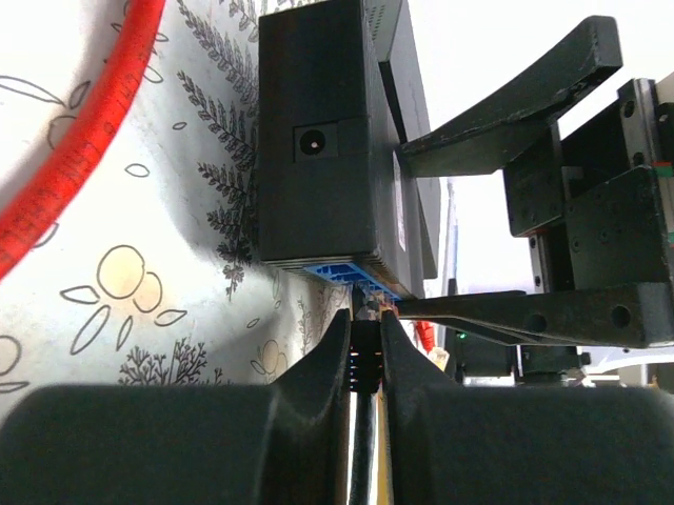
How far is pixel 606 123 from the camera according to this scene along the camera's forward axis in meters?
0.167

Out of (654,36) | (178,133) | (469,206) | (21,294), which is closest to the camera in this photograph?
(21,294)

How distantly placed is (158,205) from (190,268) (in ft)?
0.052

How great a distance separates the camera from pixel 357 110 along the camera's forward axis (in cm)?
11.4

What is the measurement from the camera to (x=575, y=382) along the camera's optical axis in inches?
18.38

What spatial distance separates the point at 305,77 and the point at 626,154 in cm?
12.4

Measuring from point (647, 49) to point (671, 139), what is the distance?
562 millimetres

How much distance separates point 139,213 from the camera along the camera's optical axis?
9.2 centimetres

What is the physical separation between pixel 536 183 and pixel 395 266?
10.5cm

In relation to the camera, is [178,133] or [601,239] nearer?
[178,133]

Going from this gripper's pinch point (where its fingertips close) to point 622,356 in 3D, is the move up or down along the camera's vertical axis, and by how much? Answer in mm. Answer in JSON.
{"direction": "down", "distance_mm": 85}

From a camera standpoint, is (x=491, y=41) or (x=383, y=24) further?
(x=491, y=41)

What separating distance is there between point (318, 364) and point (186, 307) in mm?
32

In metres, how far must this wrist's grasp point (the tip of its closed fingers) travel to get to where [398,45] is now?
0.150

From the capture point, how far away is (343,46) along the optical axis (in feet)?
0.386

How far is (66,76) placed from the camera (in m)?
0.079

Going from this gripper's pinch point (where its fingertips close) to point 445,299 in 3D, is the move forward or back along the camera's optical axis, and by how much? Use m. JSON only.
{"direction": "forward", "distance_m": 0.046}

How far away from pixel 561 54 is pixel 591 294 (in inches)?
3.48

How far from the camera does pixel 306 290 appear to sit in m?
0.164

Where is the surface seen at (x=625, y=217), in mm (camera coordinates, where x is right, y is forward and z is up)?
(101, 150, 12)

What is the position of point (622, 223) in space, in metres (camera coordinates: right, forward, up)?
(0.101, 0.151, 0.010)

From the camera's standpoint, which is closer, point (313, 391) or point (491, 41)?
point (313, 391)

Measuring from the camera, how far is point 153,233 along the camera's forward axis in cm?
9.5

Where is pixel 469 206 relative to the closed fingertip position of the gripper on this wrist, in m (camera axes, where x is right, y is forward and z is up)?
(0.221, 0.628, 0.101)

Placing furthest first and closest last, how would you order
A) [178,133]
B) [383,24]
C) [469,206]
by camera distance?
[469,206], [383,24], [178,133]

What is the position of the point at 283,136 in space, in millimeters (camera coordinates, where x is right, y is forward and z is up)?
(-13, 117, 30)

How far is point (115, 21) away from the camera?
0.294ft
